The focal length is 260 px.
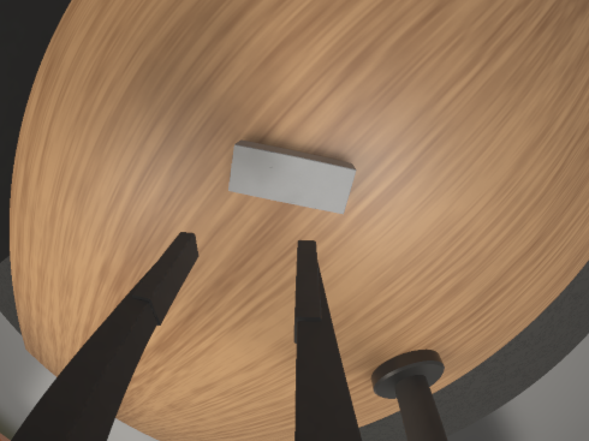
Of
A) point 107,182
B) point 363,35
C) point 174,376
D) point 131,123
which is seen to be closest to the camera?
point 363,35

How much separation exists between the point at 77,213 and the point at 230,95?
187 millimetres

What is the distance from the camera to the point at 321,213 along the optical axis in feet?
0.595

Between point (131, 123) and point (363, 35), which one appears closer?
point (363, 35)

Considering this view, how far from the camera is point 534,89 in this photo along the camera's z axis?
128 mm

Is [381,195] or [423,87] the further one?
[381,195]

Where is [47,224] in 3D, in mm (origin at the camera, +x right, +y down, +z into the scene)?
(-273, 13, 203)

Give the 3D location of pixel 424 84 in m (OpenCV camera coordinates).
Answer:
(0.083, -0.086, 0.139)

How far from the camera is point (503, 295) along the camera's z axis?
8.64 inches

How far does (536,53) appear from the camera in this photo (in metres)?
0.114

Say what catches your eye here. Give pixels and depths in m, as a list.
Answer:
- block (291, 177): 0.153 m

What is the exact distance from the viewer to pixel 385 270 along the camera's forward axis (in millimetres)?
202

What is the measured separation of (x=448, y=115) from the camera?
146mm

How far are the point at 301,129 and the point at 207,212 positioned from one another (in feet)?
0.291

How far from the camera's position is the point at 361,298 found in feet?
0.709

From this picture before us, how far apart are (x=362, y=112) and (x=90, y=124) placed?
20.6 cm

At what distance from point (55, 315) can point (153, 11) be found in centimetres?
43.6

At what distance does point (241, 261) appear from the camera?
0.202m
